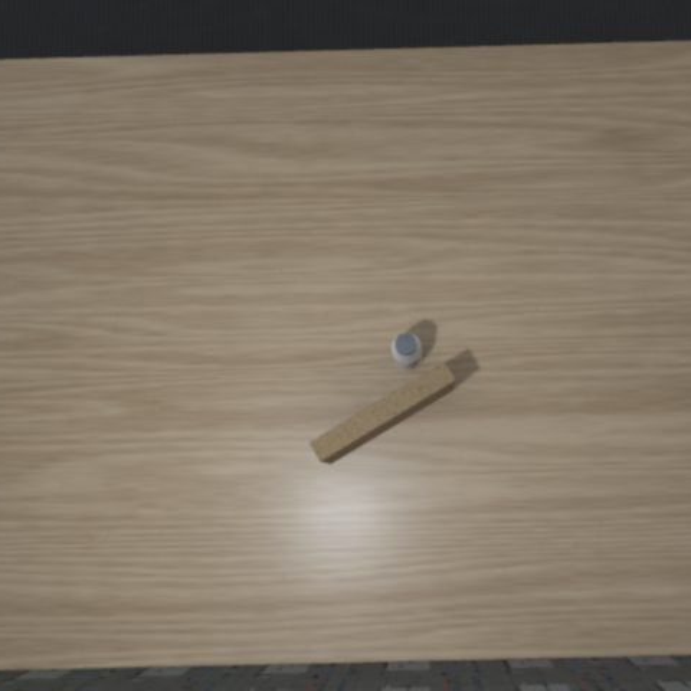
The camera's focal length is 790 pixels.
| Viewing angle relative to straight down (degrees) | 12 degrees |
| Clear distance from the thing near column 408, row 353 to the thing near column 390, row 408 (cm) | 2.9 cm |
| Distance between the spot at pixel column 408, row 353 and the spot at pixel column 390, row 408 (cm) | 8.0 cm |
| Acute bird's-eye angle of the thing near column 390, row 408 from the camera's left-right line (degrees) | 30 degrees |
